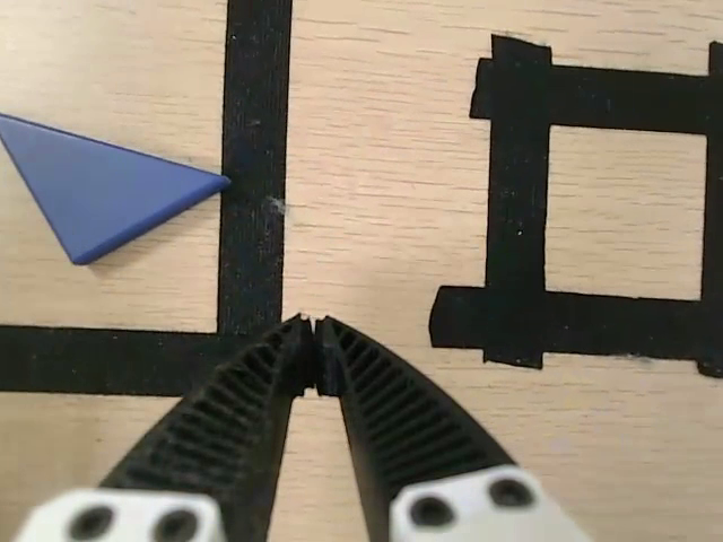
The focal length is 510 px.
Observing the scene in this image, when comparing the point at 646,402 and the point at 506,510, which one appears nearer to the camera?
the point at 506,510

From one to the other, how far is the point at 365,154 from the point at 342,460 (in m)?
0.090

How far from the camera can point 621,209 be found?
15.8cm

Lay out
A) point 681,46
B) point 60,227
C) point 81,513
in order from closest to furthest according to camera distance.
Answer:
point 81,513, point 60,227, point 681,46

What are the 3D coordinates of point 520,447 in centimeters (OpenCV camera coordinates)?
(4.9, 5.5, 15.5)

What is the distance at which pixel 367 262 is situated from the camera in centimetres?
15.2

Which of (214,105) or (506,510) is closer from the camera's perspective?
(506,510)

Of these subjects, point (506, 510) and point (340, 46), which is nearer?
point (506, 510)

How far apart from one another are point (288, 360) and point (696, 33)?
161 mm

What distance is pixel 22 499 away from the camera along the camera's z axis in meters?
0.144

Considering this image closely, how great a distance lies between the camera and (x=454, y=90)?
0.155 metres

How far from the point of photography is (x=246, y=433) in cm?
9.1

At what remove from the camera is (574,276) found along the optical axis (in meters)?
0.157

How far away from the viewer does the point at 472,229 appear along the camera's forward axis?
155 mm

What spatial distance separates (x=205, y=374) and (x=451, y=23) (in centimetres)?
12.7

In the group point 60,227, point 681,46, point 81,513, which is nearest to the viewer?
point 81,513

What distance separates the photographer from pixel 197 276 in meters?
0.148

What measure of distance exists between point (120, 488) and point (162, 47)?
0.121m

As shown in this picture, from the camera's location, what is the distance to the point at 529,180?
15.6cm

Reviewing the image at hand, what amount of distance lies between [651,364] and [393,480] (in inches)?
4.46

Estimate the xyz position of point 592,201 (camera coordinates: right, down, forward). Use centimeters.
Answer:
(7.2, -1.9, 15.8)

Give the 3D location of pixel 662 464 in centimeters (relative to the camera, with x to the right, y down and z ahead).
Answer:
(9.4, 6.1, 15.7)

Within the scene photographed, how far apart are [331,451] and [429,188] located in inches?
3.27
